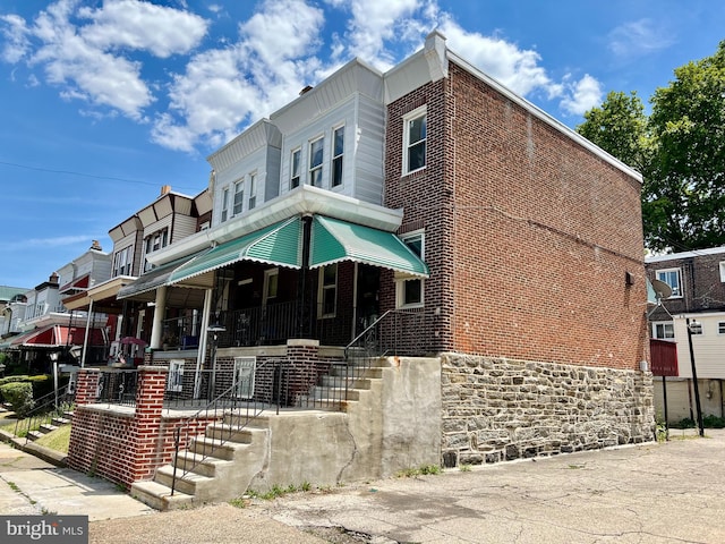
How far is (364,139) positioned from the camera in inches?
562

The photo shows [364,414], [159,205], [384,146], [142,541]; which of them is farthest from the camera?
[159,205]

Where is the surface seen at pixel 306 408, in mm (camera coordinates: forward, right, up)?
(10750, -1076, -2618)

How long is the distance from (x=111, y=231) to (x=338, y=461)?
2751 cm

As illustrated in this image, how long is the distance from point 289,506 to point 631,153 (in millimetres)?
37063

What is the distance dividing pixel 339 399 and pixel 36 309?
42.4 metres

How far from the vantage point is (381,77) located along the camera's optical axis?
47.6 ft

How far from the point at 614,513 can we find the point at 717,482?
4449 millimetres

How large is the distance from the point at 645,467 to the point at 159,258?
15.0 m

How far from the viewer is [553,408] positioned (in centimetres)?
1442

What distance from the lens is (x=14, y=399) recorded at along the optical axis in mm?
21344

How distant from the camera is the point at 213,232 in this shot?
15281mm

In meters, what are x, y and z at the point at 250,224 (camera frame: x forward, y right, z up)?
(13.84, -2.75, 1.16)

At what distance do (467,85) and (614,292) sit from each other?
8447 millimetres

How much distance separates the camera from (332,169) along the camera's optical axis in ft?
49.9

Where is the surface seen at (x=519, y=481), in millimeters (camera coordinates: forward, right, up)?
(10547, 2953, -3933)

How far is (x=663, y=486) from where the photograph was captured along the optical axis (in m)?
10.2

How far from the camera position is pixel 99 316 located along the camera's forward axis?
32656 millimetres

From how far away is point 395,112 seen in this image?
14445 millimetres

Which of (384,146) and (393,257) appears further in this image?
(384,146)

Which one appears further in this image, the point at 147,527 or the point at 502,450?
the point at 502,450

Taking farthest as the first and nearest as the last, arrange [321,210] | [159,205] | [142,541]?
[159,205] → [321,210] → [142,541]

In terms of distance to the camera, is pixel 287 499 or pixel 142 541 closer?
pixel 142 541
